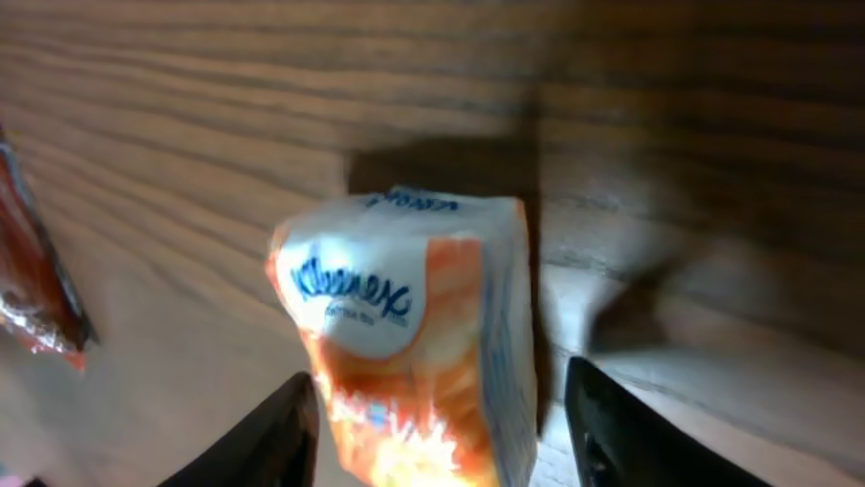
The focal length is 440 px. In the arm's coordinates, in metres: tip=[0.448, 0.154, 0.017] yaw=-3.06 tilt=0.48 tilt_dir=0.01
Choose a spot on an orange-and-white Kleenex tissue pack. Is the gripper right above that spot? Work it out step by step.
Orange-and-white Kleenex tissue pack: at (407, 340)
Where the gripper would land: (427, 402)
Gap right in the picture ~ 0.000 m
Gap up in the picture ~ 0.021 m
Picture right, in the arm's axes = (cos(yaw), sin(yaw)) = (cos(-3.06), sin(-3.06)) = (-0.997, -0.082)
Picture up, in the arm's axes = (-sin(yaw), cos(yaw)) = (0.082, -0.997)
Move = gap right * picture right + gap up * picture up = 0.000 * (-0.997, -0.082) + 0.021 * (0.082, -0.997) = (0.002, -0.021) m
New position = tip + move = (0.448, 0.154) + (0.002, -0.021) = (0.450, 0.133) m
Length of the move = sqrt(0.002**2 + (-0.021)**2) = 0.021 m
Lined up (within 0.02 m)? 0.021 >= 0.02, so no
